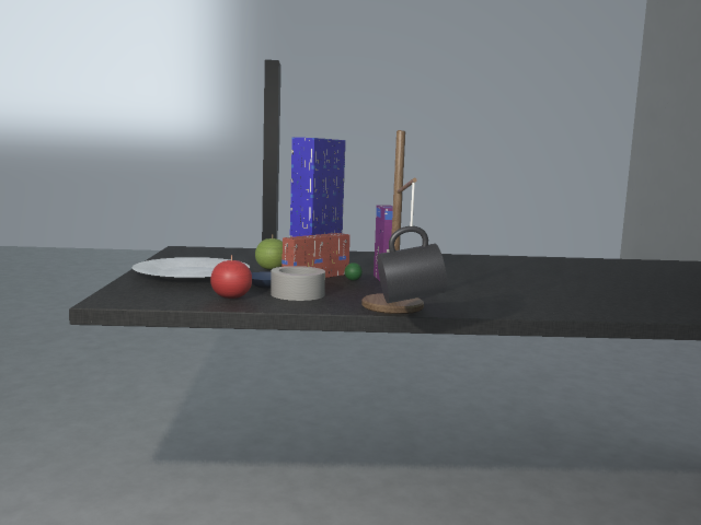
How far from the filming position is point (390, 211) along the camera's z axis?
1.442m

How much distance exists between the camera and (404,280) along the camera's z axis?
104.7 centimetres

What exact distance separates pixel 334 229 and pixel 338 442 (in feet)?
2.685

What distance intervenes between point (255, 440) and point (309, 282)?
1.032 m

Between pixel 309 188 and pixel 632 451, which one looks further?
pixel 632 451

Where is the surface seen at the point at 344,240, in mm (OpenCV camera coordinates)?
(-14, -52, 1527)

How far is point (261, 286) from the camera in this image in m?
1.354

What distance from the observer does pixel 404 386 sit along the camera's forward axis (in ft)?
8.752

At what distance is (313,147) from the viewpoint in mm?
1484

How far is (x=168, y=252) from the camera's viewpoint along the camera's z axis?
1782 mm

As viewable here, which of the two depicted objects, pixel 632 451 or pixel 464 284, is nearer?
pixel 464 284

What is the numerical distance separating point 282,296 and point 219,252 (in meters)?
0.598

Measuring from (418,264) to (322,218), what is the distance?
1.819 feet

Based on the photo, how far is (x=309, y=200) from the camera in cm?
150.6

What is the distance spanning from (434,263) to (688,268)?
110.8 cm

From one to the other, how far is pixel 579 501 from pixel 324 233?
3.356ft

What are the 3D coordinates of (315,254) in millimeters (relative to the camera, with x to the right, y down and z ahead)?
(-76, -18, 1468)

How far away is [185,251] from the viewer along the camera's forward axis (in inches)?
71.32

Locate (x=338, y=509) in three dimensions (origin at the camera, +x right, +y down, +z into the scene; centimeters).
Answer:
(-3.0, 64.2, 173.2)

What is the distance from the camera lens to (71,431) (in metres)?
2.126
